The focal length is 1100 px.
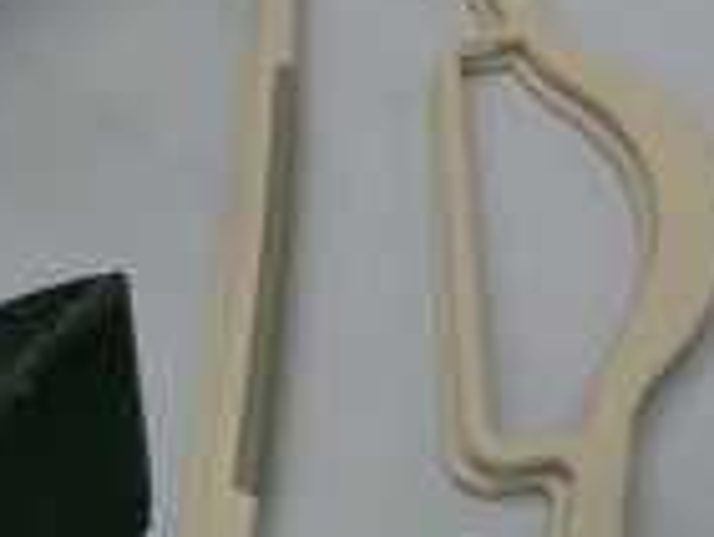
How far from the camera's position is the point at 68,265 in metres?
0.310

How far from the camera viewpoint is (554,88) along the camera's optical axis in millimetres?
318

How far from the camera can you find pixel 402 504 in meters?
0.233

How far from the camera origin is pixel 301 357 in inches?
10.55

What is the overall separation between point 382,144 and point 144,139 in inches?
2.97

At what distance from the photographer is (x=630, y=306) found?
25.3 centimetres

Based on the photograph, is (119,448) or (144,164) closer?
(119,448)

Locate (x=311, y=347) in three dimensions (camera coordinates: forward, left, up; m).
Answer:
(0.270, 0.010, -0.019)

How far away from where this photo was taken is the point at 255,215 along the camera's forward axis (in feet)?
0.992

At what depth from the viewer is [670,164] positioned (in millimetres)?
281

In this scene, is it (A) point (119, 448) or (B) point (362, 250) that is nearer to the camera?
(A) point (119, 448)

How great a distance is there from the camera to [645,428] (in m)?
0.232

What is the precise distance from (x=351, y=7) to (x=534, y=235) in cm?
13.0

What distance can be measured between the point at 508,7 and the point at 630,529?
7.36 inches

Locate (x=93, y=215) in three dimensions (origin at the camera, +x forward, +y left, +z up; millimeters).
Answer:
(323, 72, 15)

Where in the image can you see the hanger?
(665, 200)

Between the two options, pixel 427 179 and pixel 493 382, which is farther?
pixel 427 179

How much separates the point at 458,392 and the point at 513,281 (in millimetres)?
37
